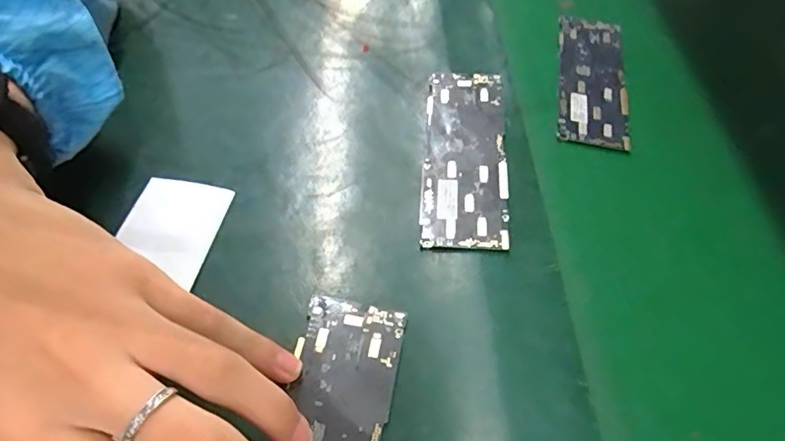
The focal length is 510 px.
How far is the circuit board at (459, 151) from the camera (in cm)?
28.8
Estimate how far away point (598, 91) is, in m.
0.339
